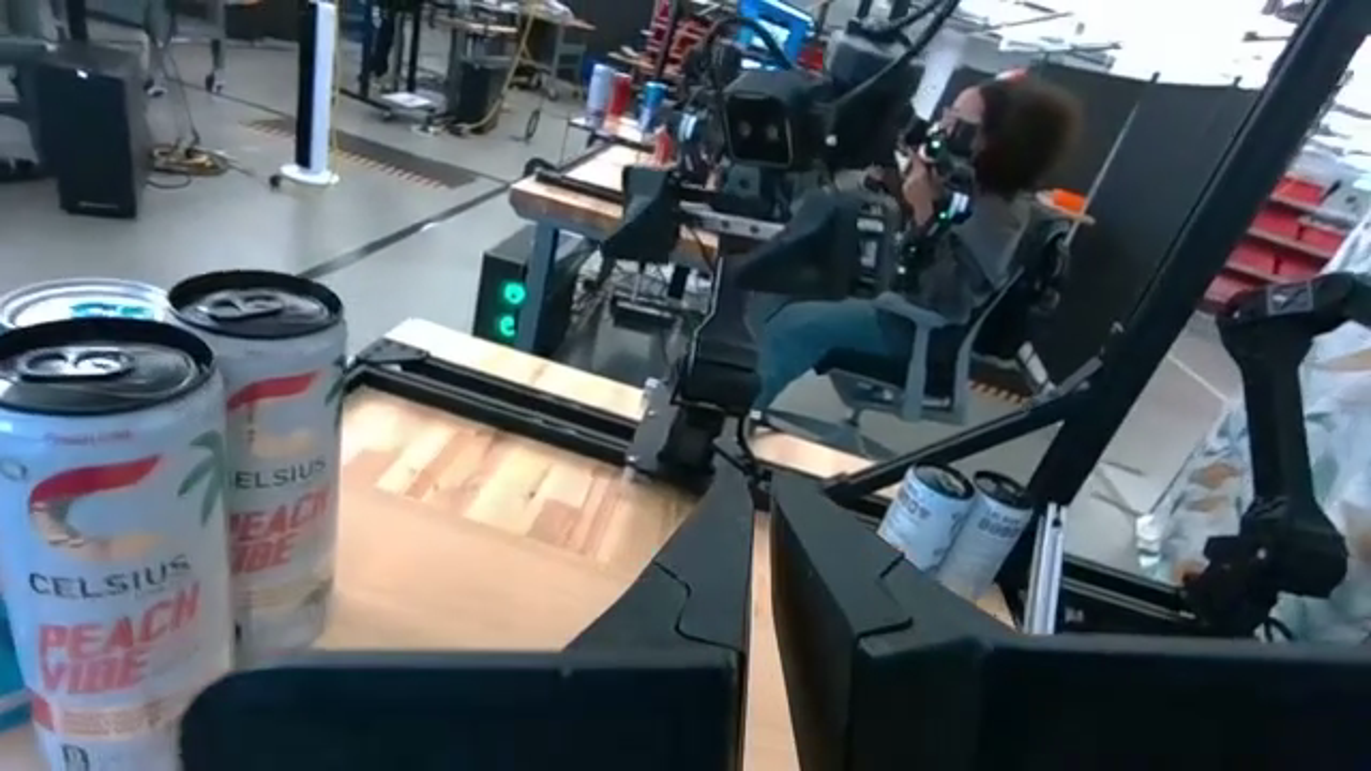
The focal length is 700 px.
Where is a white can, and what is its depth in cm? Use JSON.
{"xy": [930, 506], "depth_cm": 56.3}
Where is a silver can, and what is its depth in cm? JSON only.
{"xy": [73, 298], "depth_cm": 21.6}
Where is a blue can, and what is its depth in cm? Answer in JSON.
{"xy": [654, 93], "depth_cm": 189.1}
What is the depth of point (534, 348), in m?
2.031
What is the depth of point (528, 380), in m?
0.855
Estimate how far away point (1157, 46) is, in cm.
412.8
